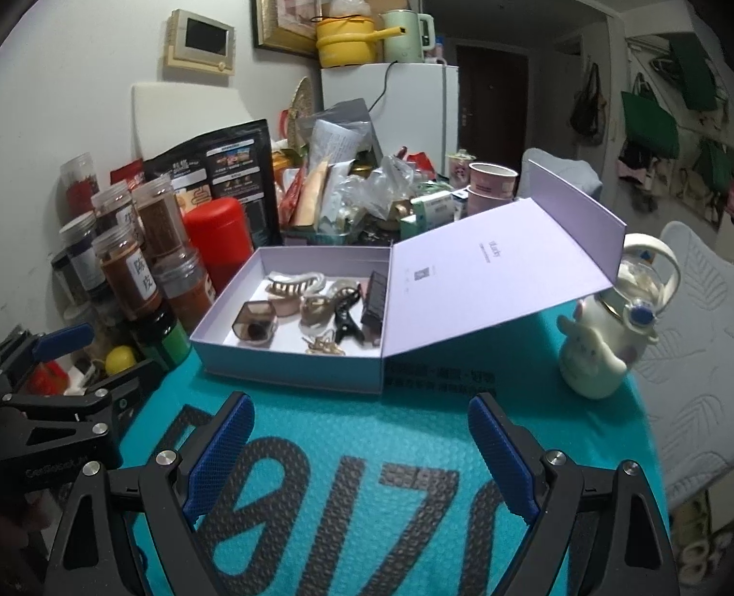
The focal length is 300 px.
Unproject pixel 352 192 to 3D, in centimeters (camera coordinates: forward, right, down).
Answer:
(49.5, -2.4, -18.5)

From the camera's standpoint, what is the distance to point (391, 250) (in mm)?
434

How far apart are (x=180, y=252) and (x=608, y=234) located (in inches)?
19.13

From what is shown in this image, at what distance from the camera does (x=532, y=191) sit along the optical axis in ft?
1.154

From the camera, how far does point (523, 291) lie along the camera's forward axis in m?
0.242

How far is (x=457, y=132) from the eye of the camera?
95.6 centimetres

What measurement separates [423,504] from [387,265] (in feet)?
1.123

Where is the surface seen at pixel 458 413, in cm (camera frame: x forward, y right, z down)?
(27.9, 9.5, 11.7)

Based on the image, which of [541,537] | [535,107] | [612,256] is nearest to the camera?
[541,537]

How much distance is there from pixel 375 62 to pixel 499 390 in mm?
1157

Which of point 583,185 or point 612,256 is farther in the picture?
point 583,185

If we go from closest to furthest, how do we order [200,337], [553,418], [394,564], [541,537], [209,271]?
1. [541,537]
2. [394,564]
3. [553,418]
4. [200,337]
5. [209,271]

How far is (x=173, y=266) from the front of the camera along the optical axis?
13.34 inches

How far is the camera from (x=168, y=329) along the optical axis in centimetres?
32.2

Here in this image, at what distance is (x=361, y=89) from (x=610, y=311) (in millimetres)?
1075

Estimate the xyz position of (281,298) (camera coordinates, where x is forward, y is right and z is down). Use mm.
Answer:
(401, -119, 1)

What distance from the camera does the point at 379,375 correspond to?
0.287m

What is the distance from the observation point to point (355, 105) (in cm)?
60.3

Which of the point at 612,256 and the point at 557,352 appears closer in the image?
the point at 612,256

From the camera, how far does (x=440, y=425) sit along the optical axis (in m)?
0.269

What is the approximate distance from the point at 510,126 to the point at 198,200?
12.667 ft

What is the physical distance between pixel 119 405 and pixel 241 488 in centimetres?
17.2

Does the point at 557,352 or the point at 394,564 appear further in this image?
the point at 557,352
